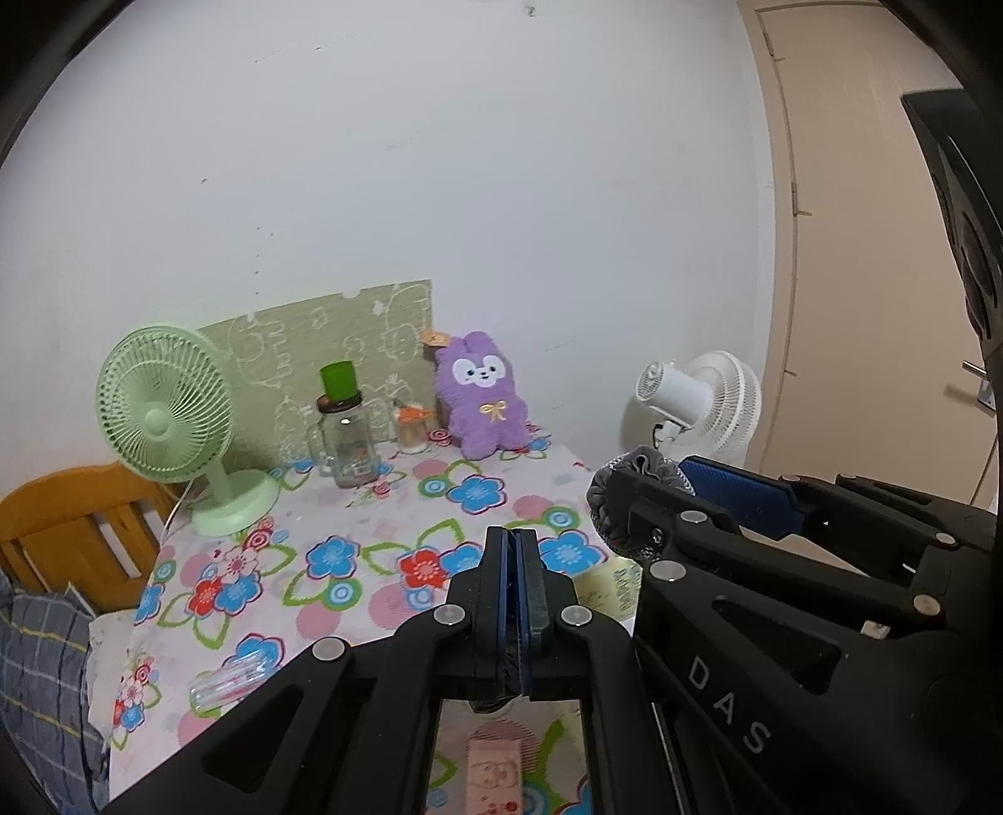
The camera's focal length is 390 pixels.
For an observer way out past the white fan near column 708, row 403 and the green desk fan near column 182, row 383, facing the camera, which would be the background object, the white fan near column 708, row 403 or the green desk fan near column 182, row 383?

The green desk fan.

To slide the green desk fan near column 182, row 383 to the nearest side edge of the photo, which way should it move, left or right?

Left.

When swapping the green desk fan near column 182, row 383 and the white fan near column 708, row 403, which object travels toward the left of the frame: the green desk fan near column 182, row 383 or the white fan near column 708, row 403?

The white fan.

From the viewpoint of someone looking back toward the camera, is the white fan near column 708, row 403 right of the purple plush rabbit?

No.

